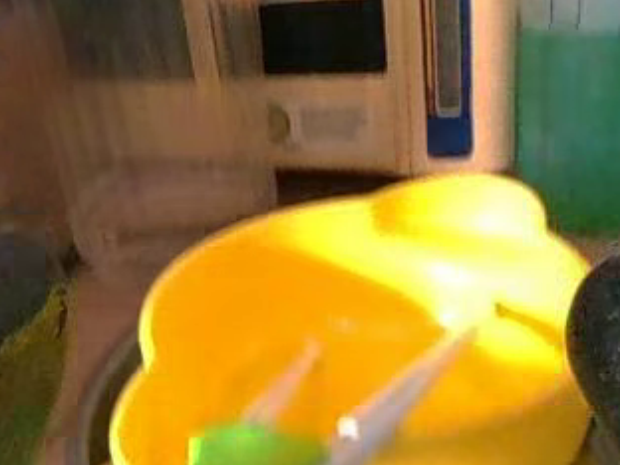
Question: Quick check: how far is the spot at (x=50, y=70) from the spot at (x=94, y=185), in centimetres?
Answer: 4.8 cm.

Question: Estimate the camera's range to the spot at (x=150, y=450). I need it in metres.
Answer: 0.163 m.

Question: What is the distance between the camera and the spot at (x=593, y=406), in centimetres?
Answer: 10.0 cm.

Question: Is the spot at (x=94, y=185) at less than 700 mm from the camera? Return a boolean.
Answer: True

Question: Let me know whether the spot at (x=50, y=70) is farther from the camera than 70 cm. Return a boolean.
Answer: False

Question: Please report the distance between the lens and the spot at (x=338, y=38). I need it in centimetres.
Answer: 32.3 cm.

